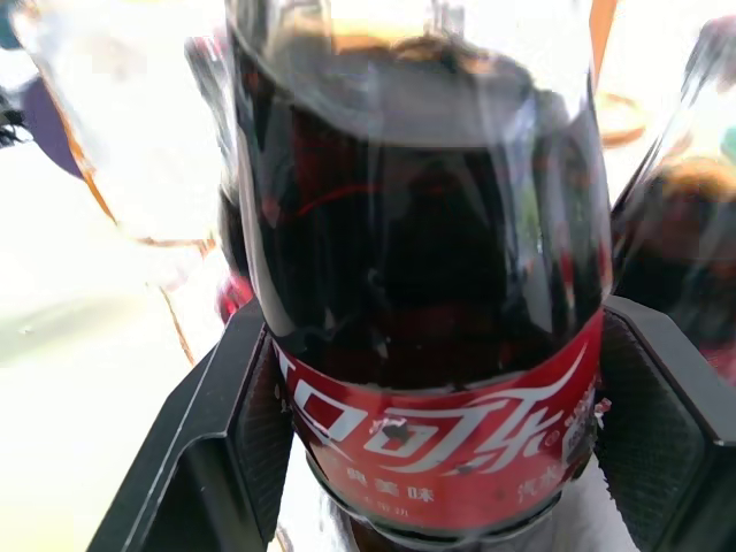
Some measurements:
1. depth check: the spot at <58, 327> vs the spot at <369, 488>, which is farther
spot at <58, 327>
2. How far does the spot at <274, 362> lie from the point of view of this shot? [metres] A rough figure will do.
0.07
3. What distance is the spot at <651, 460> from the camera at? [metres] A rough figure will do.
0.06
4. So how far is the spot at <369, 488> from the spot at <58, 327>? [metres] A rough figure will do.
0.31
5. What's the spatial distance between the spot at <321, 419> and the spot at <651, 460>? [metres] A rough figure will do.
0.05
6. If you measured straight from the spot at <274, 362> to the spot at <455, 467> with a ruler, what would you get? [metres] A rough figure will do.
0.03
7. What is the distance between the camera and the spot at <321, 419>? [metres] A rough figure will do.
0.06
